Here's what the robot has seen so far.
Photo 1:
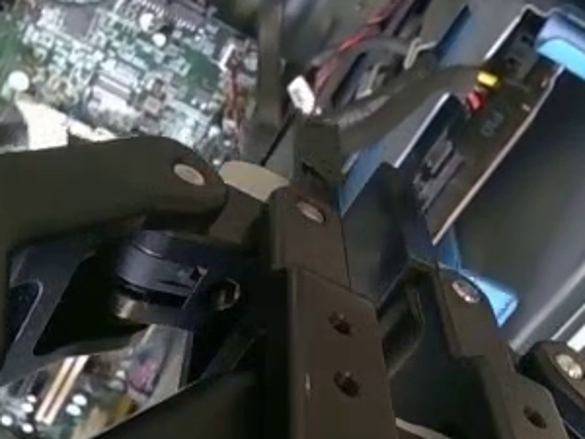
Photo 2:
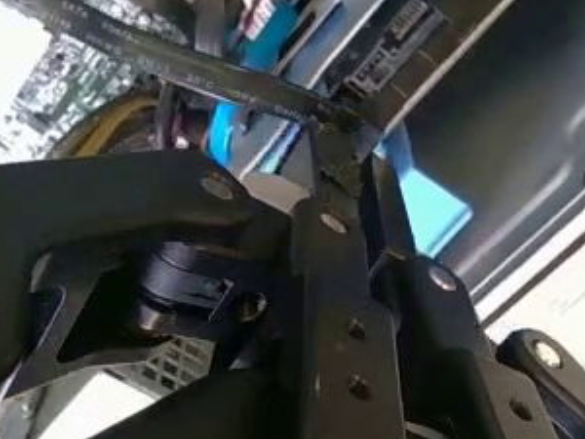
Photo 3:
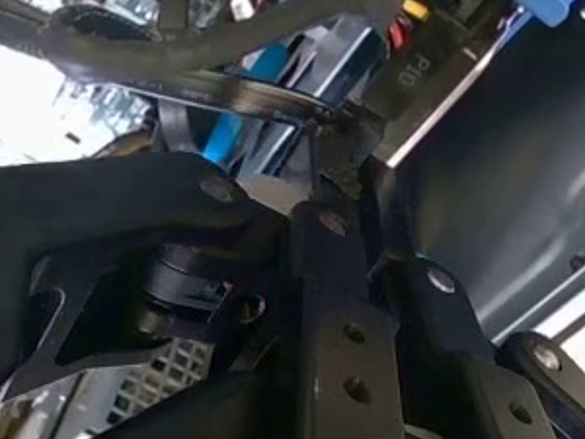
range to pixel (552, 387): 109 mm
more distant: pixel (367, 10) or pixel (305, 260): Pixel (367, 10)
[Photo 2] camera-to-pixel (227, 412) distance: 82 mm
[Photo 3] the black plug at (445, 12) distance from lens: 140 mm
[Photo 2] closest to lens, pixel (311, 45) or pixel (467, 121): Pixel (311, 45)
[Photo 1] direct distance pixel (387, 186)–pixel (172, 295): 52 mm
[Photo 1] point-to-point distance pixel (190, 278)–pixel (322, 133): 48 mm
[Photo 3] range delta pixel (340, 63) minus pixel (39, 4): -136 mm
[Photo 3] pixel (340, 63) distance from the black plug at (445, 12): 28 mm
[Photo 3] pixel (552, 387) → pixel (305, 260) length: 40 mm
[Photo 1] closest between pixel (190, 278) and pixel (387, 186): Pixel (190, 278)
